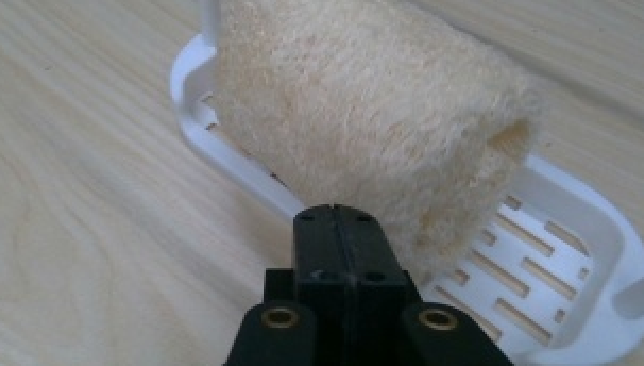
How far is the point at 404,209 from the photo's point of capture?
9.4cm

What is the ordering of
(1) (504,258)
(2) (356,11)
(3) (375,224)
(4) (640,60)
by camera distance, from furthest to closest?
(4) (640,60) > (1) (504,258) > (2) (356,11) > (3) (375,224)

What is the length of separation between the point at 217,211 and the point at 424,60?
78 millimetres

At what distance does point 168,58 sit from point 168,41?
11mm

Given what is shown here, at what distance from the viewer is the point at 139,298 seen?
129 millimetres

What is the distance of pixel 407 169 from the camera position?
0.11 metres

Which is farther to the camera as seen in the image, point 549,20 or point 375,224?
point 549,20

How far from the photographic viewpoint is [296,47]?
0.12 m

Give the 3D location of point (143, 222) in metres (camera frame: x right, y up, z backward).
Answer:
(-0.057, -0.013, -0.143)

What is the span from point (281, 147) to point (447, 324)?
6.0 cm

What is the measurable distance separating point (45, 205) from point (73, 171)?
0.049 ft

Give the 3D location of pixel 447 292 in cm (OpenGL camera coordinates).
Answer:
(3.7, -3.2, -13.8)

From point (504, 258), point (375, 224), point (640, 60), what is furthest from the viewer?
point (640, 60)

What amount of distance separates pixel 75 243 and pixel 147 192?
0.03m

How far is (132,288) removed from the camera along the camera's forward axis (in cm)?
13.0

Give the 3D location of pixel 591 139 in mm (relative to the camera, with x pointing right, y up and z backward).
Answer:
(99, 16, -180)

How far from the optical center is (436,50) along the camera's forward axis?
110mm

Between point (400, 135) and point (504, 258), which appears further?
point (504, 258)

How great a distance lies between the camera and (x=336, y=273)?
0.08m

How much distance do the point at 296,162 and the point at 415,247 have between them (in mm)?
33

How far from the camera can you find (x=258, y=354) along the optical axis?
0.06 metres

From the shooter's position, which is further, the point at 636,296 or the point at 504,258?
the point at 504,258

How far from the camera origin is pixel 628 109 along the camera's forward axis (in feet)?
0.62
